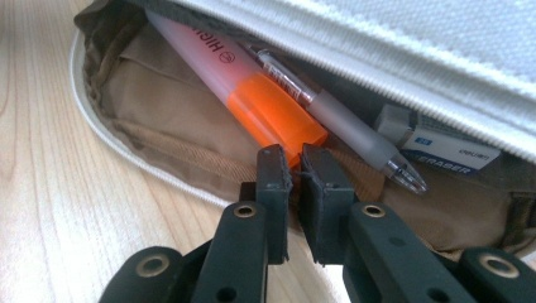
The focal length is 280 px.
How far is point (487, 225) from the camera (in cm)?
10.4
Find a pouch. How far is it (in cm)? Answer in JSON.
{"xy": [153, 111], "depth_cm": 13.2}
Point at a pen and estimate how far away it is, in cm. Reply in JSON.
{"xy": [369, 144], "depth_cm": 9.1}
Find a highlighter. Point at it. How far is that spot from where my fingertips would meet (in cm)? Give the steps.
Where the fingertips would meet: pixel (289, 172), depth ≈ 11.2 cm
Highlighter: pixel (274, 119), depth ≈ 9.8 cm
Ahead = object depth - fingertip depth = 9.8 - 11.2 = -1.4 cm
Right of the fingertips ≈ -0.6 cm
Down from the fingertips ≈ -2.0 cm
Distance = sqrt(ahead^2 + right^2 + down^2) = sqrt((-1.4)^2 + (-0.6)^2 + (-2.0)^2) = 2.5 cm
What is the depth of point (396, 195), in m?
0.096
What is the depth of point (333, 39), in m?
0.068
